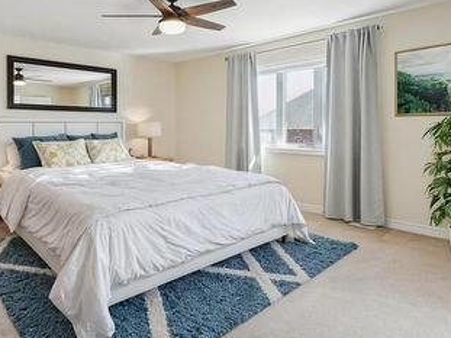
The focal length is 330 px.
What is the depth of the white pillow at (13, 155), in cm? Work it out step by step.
Edge pixels: (11, 141), (13, 169)
Real size ≈ 35.1 cm
Size in pixels = √((13 − 11)² + (169 − 141)²) = 28 px
Depth = focal length × real size ÷ size in pixels = 330 × 35.1 ÷ 28 = 413.7 cm
